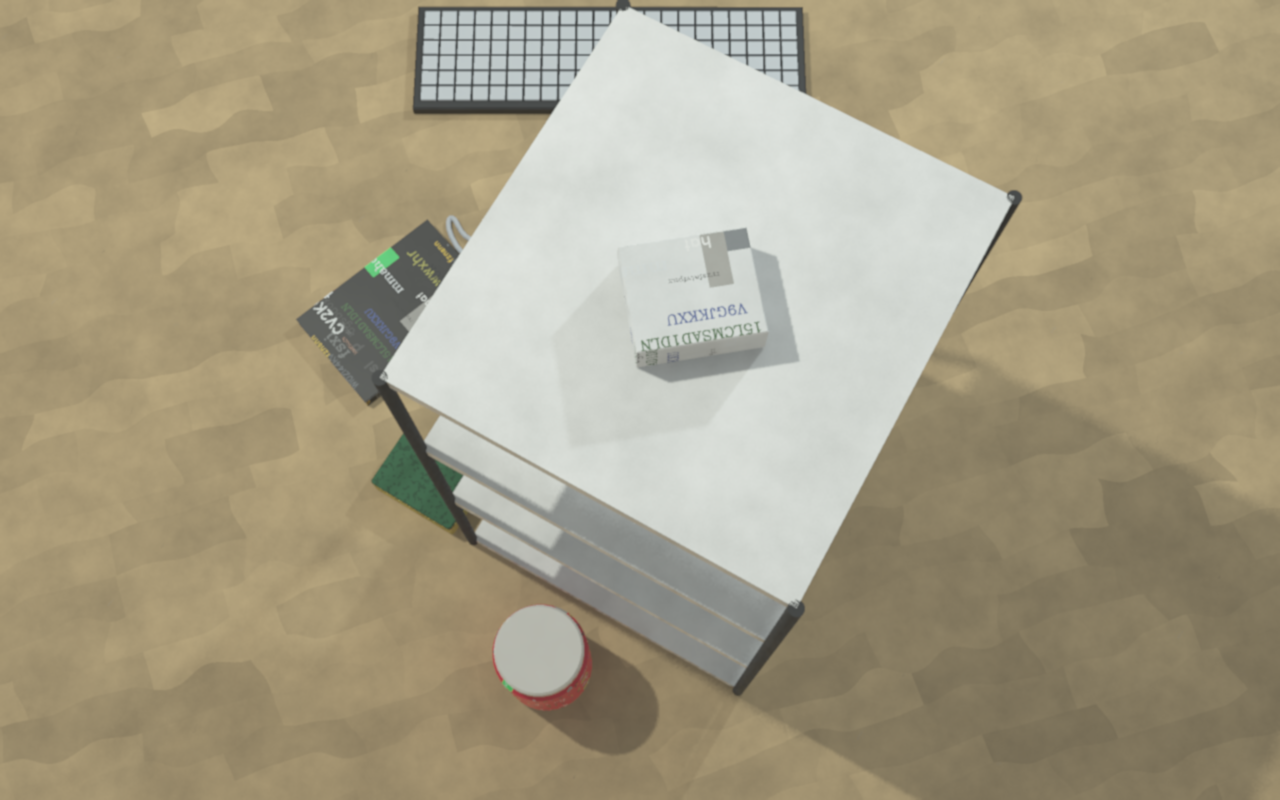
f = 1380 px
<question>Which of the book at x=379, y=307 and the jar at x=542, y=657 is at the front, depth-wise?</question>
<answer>jar</answer>
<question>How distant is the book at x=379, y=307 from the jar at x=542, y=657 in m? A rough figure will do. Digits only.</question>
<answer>0.4</answer>
